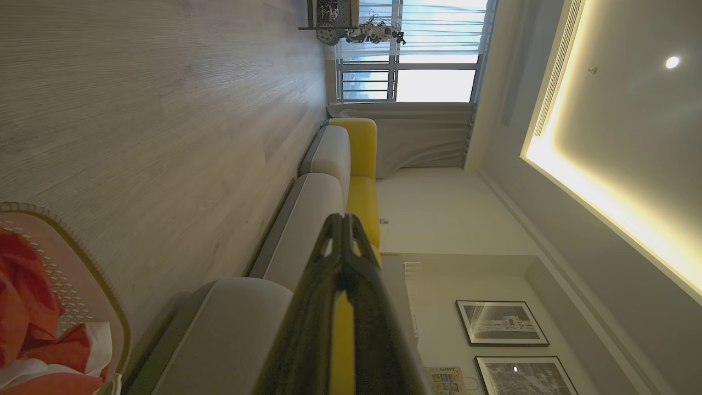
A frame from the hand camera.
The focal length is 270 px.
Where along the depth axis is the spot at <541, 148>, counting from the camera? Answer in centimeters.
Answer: 309.0cm
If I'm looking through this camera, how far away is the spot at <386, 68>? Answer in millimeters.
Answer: 3689mm
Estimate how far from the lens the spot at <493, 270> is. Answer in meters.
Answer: 2.624m
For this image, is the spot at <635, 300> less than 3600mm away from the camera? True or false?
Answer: true
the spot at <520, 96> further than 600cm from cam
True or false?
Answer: false
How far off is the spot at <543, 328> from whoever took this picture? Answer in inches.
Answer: 84.4in
